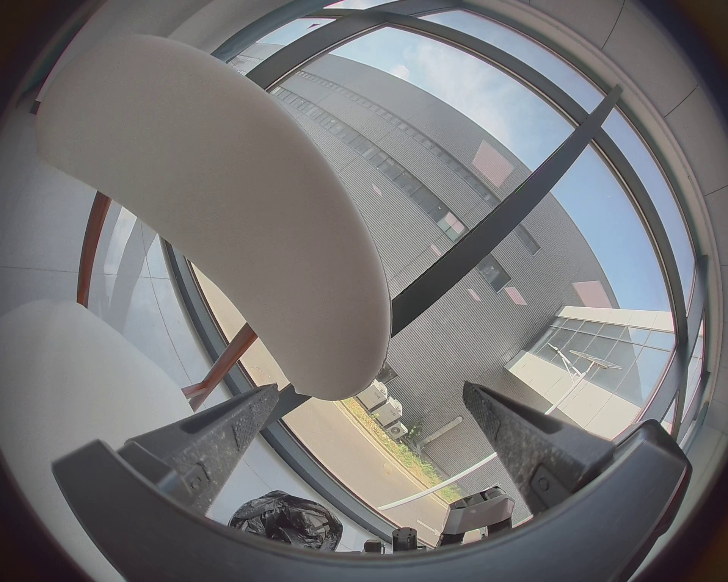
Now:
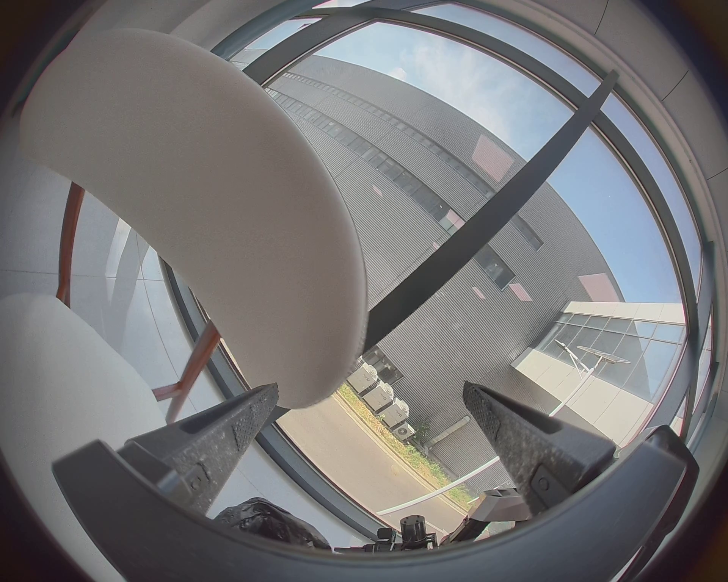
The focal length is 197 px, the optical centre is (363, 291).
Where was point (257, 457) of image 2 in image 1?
[263, 452]
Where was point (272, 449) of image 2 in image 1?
[278, 443]
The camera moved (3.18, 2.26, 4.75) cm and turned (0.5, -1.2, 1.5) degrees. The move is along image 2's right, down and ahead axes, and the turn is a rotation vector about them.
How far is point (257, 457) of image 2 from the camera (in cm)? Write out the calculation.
Match in image 1: (263, 452)
Lens distortion: too large to triangulate
Estimated depth ≈ 53.0 cm
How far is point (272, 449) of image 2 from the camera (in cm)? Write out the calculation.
Match in image 1: (278, 443)
Lens distortion: too large to triangulate
Estimated depth ≈ 56.9 cm
